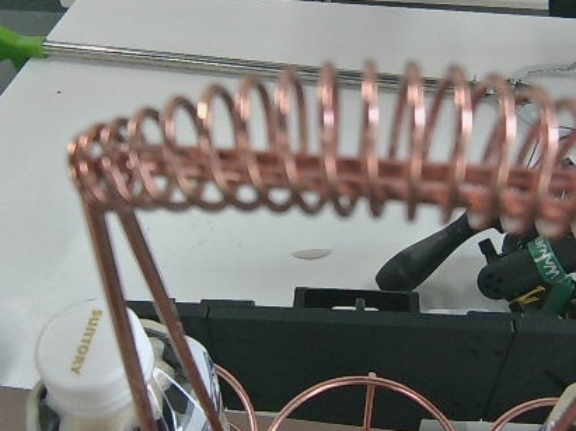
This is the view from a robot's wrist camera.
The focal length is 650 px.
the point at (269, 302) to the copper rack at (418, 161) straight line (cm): 51.2
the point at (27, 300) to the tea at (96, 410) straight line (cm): 44.5
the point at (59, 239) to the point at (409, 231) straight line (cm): 33.9
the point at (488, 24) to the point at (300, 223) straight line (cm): 45.3
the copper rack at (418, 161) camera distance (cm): 8.2
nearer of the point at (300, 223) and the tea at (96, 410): tea at (96, 410)
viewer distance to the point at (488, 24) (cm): 89.1
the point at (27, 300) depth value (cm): 59.8
